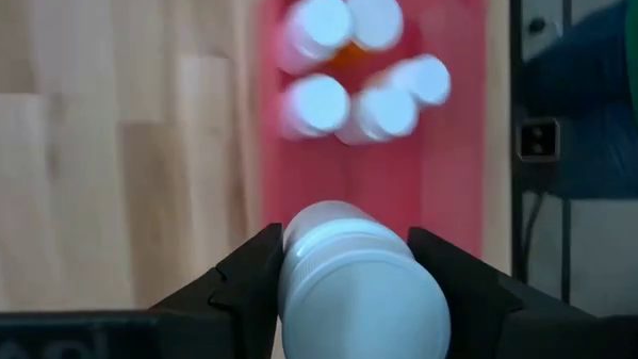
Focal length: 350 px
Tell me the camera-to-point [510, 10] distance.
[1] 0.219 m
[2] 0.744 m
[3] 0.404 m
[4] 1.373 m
3
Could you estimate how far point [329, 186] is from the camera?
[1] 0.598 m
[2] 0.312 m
2
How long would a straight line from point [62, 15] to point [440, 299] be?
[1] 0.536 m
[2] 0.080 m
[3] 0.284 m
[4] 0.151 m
3
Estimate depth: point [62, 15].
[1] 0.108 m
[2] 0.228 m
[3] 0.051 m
2
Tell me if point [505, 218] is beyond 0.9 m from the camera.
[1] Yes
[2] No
2
